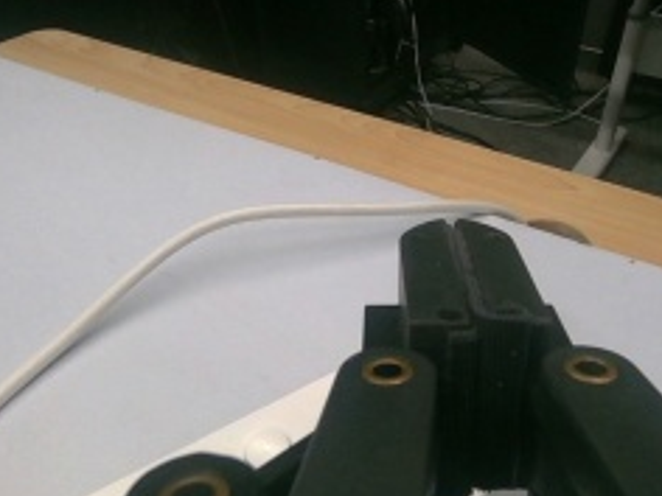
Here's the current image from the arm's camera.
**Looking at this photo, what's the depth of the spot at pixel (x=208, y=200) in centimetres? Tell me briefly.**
Around 36.0 cm.

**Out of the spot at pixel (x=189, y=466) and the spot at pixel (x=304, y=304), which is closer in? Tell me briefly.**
That would be the spot at pixel (x=189, y=466).

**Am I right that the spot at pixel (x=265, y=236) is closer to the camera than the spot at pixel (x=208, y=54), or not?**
Yes.

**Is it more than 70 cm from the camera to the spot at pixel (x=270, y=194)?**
No.

